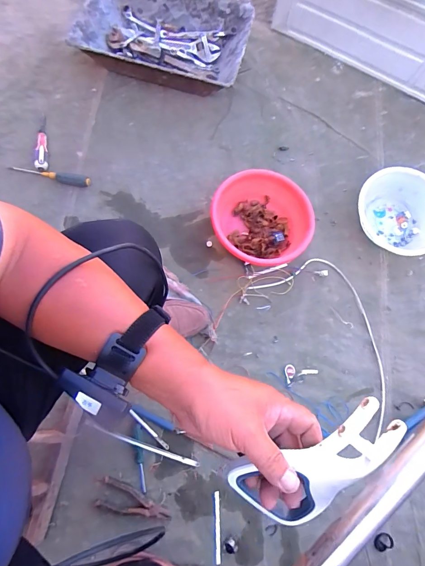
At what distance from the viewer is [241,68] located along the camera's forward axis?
3.368 feet

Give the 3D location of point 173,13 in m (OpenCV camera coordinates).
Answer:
(-0.126, -0.877, 1.062)

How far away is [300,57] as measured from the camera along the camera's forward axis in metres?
1.024

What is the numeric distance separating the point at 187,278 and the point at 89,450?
46.3 centimetres

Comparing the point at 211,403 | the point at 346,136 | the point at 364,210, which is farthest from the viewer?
the point at 346,136

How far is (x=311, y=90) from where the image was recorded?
40.14 inches

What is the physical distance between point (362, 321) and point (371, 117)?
63.3 cm

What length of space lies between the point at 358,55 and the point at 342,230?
21.95 inches

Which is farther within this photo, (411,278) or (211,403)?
(411,278)

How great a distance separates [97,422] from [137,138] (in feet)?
2.621

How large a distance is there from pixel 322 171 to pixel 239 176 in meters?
0.290

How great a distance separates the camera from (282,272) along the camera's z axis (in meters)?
0.890

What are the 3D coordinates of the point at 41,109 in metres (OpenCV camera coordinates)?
(-0.533, -0.542, 1.019)

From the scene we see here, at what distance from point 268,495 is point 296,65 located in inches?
45.39

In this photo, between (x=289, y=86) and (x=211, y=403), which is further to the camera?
(x=289, y=86)

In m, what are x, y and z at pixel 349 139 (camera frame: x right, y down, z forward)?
(0.421, -0.444, 1.007)

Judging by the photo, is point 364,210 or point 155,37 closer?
point 364,210

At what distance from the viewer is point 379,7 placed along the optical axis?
86.9 cm

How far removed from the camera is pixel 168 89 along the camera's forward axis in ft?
3.391

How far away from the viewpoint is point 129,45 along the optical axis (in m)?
1.054

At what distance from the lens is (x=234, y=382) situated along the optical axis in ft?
0.975

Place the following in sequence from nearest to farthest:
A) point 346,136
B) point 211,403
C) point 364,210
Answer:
point 211,403
point 364,210
point 346,136

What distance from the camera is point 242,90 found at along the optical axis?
1.025m
